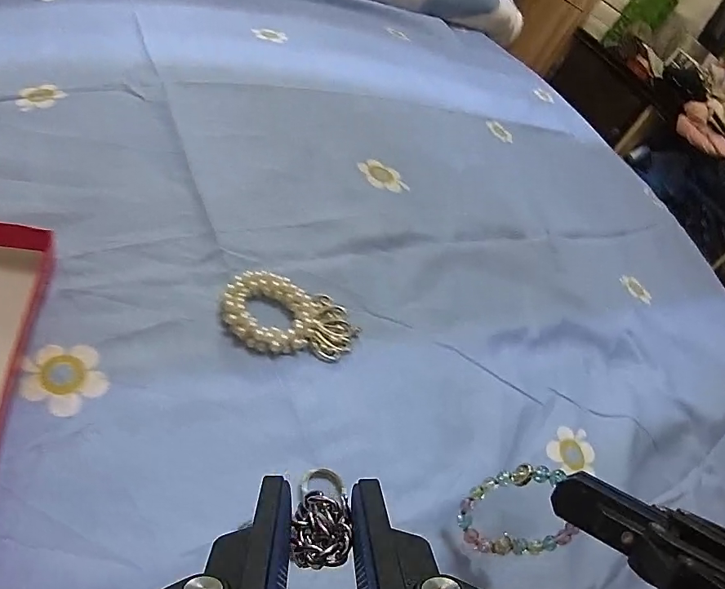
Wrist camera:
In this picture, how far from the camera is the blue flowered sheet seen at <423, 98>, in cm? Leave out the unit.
66.3
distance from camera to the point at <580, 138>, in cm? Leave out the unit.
86.7
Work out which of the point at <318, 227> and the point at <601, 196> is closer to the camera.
point at <318, 227>
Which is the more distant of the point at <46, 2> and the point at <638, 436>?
point at <46, 2>
